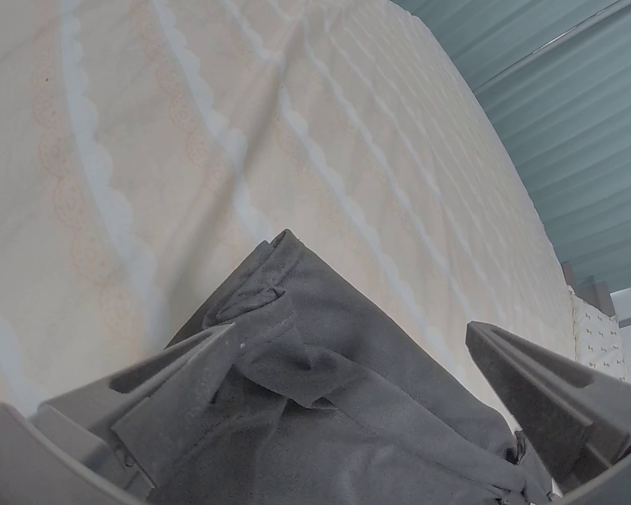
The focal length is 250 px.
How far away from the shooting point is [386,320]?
0.178 meters

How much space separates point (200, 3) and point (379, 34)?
39.0 cm

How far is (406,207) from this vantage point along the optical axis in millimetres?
251

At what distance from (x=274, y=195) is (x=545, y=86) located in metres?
1.595

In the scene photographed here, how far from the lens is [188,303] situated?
0.121 meters

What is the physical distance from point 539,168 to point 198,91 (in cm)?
170.4

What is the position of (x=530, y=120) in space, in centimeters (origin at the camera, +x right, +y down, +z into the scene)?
(118.5, -69.3, 95.1)

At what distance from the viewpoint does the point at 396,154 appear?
0.881ft

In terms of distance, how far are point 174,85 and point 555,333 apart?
1011mm

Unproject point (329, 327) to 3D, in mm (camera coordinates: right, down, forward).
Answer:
(8, 46, 155)

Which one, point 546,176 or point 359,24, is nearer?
point 359,24

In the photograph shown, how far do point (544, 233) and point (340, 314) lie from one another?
1.257 m

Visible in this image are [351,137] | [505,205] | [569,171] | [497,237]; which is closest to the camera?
[351,137]

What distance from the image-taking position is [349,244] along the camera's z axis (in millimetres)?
191

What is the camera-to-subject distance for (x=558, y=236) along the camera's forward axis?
120.1 cm

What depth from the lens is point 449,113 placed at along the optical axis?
1.548ft

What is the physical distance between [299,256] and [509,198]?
2.419 feet

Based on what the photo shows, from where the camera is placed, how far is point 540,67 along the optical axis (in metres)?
0.749

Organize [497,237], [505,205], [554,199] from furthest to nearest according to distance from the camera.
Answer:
1. [554,199]
2. [505,205]
3. [497,237]

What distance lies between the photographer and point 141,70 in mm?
120

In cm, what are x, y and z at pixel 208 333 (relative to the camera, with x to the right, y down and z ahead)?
(-3.9, 3.1, 9.1)

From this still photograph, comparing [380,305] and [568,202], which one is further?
[568,202]

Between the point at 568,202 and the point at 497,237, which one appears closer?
the point at 497,237
